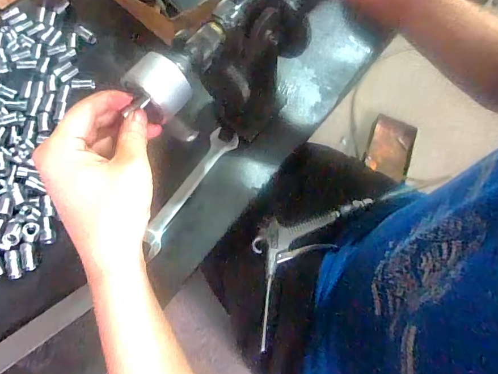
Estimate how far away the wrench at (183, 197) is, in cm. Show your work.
Edge pixels: (236, 135), (145, 257)
Physical span across the view ~ 17.2 cm
Span in the image = sqrt((236 - 145)**2 + (257 - 135)**2) = 152 px
Focal length ~ 370 px
Distance = focal length * physical span / span in the image = 370 * 17.2 / 152 = 41.9 cm
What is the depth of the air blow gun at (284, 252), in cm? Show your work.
Edge pixels: (372, 198), (259, 354)
Physical span across the view ~ 26.5 cm
Span in the image = sqrt((372 - 259)**2 + (354 - 198)**2) = 193 px
Distance = focal length * physical span / span in the image = 370 * 26.5 / 193 = 50.8 cm
